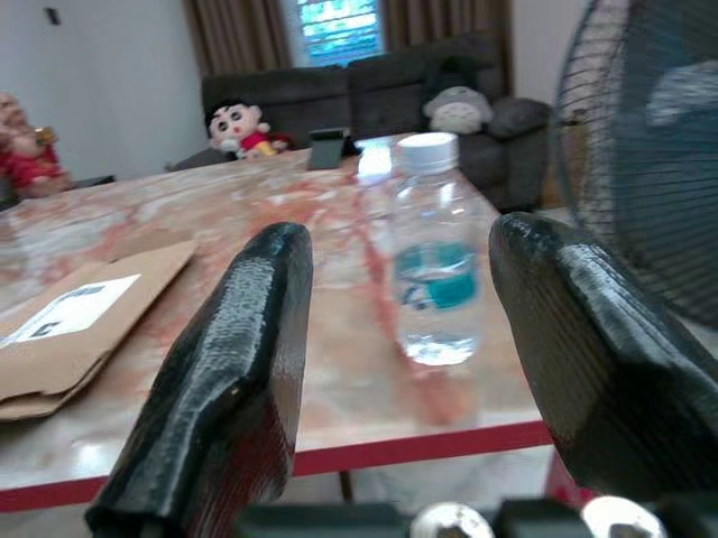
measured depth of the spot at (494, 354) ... 298 millimetres
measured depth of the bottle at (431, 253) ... 262 millimetres
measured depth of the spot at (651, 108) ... 350 millimetres
